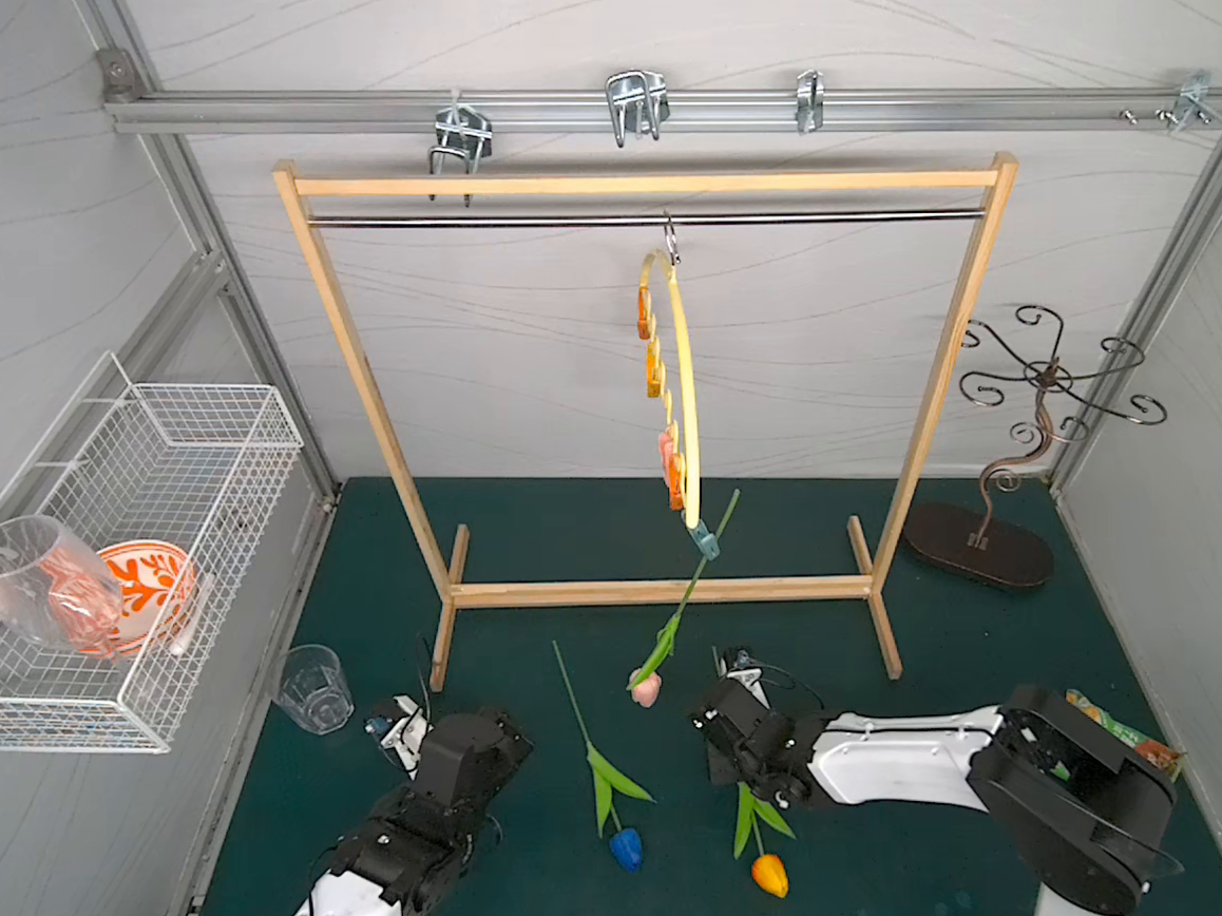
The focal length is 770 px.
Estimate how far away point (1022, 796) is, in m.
0.487
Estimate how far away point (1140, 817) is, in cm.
49.8
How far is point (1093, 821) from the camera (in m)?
0.488
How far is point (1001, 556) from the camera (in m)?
1.125
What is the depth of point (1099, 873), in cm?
47.2
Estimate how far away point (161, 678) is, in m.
0.606
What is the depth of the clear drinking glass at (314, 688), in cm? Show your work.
Physical size ≈ 11.2 cm
Edge pixels: (314, 643), (314, 733)
Apparent size = 733 − 643 = 90 px
Distance = focal length × physical size ÷ apparent size = 770 × 11.2 ÷ 90 = 95.8 cm
